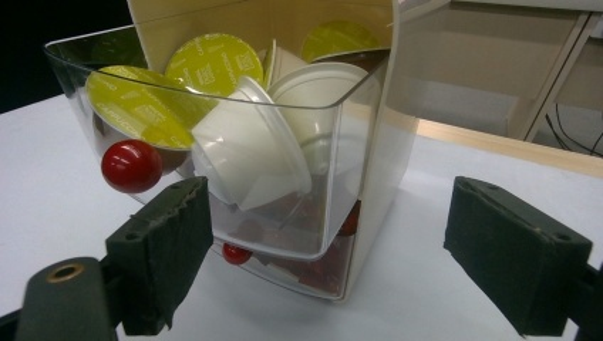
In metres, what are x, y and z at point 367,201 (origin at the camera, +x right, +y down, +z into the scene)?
(0.031, 0.014, 0.145)

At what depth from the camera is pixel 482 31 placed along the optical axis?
4.275ft

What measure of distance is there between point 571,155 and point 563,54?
46.44 inches

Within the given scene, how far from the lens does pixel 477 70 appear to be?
4.589 ft

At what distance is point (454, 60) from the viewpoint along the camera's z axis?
4.642ft

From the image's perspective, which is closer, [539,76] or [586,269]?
[586,269]

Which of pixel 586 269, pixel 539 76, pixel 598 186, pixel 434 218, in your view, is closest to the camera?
pixel 586 269

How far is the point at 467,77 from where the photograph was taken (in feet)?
4.707

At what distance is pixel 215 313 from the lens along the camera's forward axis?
0.201 metres

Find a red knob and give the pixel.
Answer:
(131, 165)

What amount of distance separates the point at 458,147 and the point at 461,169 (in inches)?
1.91

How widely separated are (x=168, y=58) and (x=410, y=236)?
21.9 cm

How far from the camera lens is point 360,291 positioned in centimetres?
21.5

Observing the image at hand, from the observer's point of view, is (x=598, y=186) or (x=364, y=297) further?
(x=598, y=186)

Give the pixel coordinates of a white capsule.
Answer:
[249, 161]

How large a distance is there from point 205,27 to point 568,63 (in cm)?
157.9

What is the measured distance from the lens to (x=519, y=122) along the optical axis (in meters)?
1.511

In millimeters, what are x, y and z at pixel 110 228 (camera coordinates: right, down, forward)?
(-161, 49, 259)

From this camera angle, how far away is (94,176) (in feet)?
1.029
